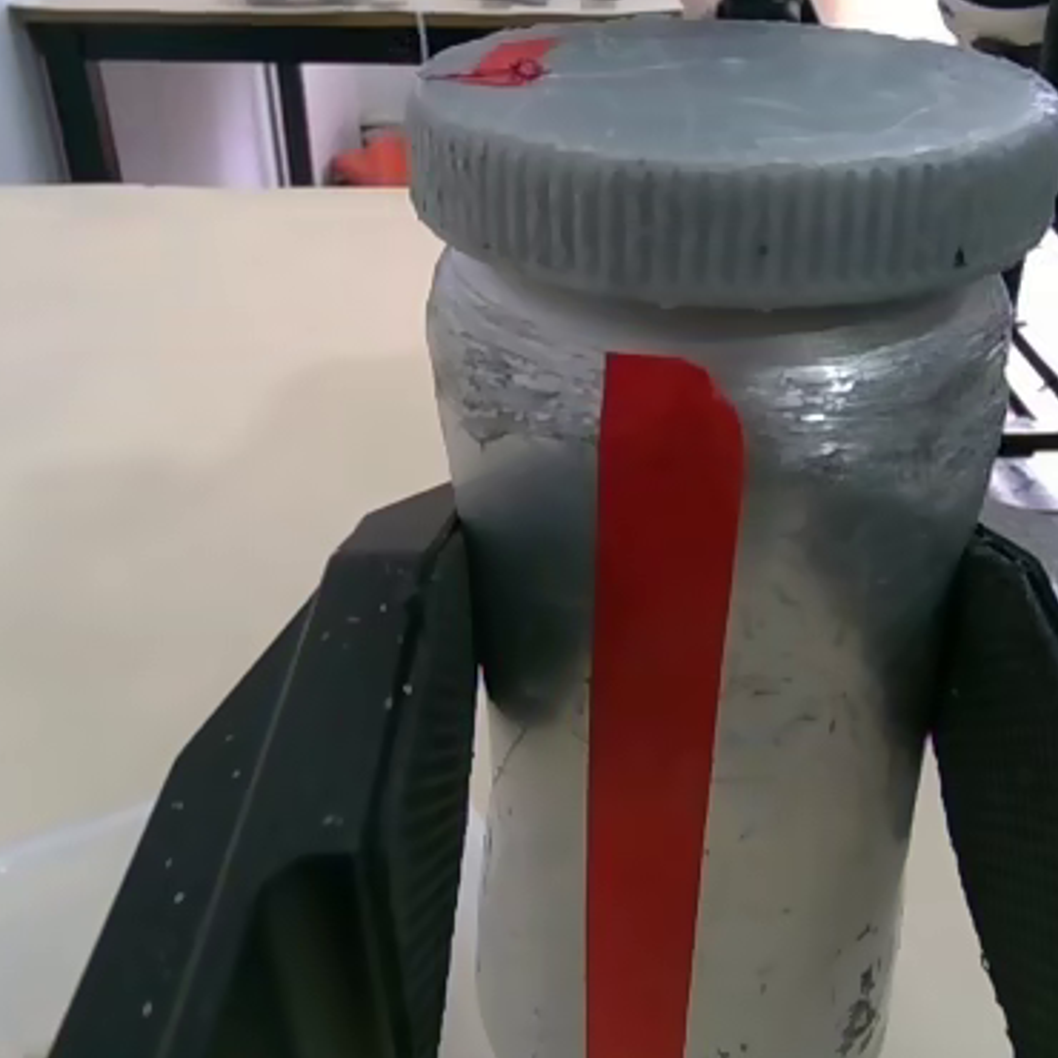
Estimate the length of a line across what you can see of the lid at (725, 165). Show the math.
Actual size ~ 4.2 cm
Opposite edges: (409, 153), (1057, 179)
Size in the image = sqrt((1057 - 409)**2 + (179 - 153)**2) = 649 px
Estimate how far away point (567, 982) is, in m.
0.09
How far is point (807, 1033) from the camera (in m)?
0.09
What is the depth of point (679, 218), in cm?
6.4
